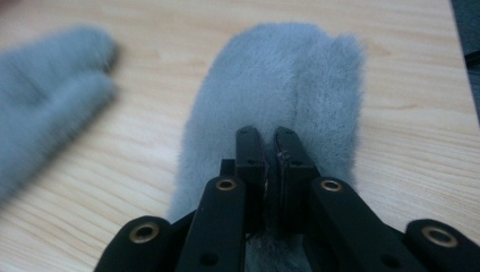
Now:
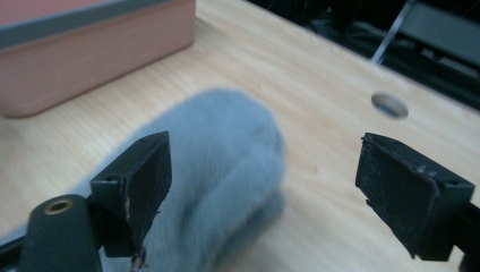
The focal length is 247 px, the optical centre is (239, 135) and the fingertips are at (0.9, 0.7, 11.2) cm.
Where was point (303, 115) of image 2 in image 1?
[145, 16]
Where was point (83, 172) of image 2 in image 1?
out of view
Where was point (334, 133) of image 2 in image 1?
[177, 21]
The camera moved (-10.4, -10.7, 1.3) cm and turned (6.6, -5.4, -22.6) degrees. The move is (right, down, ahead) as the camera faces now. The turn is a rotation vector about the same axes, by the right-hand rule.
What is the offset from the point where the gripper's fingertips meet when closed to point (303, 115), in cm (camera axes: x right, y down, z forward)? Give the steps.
Same point in image 1: (145, 16)
Lens distortion: small
Corrected for the turn = (145, 16) rotated by (-6.6, 5.4, 22.6) degrees = (218, 31)
Parallax in x = 218 - 303 = -85 px
Pixels from centre = 218 - 239 = -21 px
Depth = (focal length × move right - pixels from centre × move ahead) / parallax = (247 × (-10.4) - (-21) × 1.3) / (-85) = (-2568.8 - (-27.3)) / (-85) = -2541.5 / (-85) = 29.9 cm
Right of the camera = (x - centre x) × depth / focal length = (303 - 239) × 29.9 / 247 = 7.7 cm
Down from the camera = (y - centre y) × depth / focal length = (115 - 135) × 29.9 / 247 = -2.4 cm
Offset = (right, down, depth) - fingertips = (7.7, -2.4, 29.9) - (0.9, 0.7, 11.2) = (6.8, -3.1, 18.7) cm
Would the fingertips close on that exact spot? no
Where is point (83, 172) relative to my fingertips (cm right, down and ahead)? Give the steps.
Same point in image 1: out of view, so can't triangulate
Estimated depth ≈ 21.1 cm
Right of the camera ≈ -13.5 cm
Down from the camera ≈ 3.2 cm
Offset = (right, down, depth) - fingertips = (-13.5, 3.2, 21.1) - (0.9, 0.7, 11.2) = (-14.4, 2.5, 9.9) cm
Would the fingertips close on that exact spot? no
